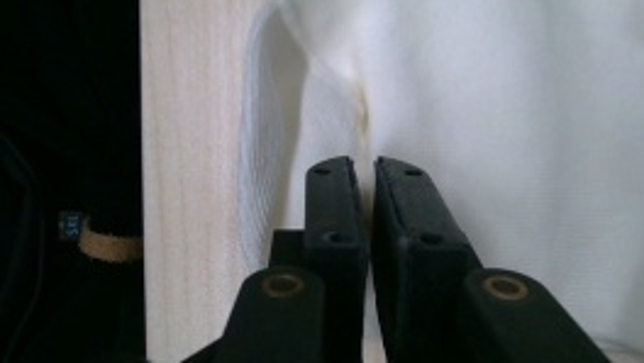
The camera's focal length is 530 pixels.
1. Tell me the distance from the camera to the sock seen at column 574, row 135. Give it in cm. Round it. Return JSON.
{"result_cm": 13}
2. Tell me the distance from the camera to pixel column 615, row 349. Give it in cm. Round it. Return JSON.
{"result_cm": 12}
3. Tell me the distance from the camera to pixel column 59, row 123. Give it in cm. Round it. Return JSON.
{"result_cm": 24}
4. Tell me the distance from the camera to pixel column 398, row 205. Give it in cm. Round it. Return JSON.
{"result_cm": 8}
5. Tell me the distance from the camera to pixel column 3, row 249. Give it in cm. Round it. Return JSON.
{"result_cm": 23}
6. Tell me the distance from the camera to pixel column 289, row 276. Give it in cm. Round it. Return JSON.
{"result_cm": 7}
7. Is the camera closer to pixel column 240, row 317 than to pixel column 474, row 20? Return JSON.
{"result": true}
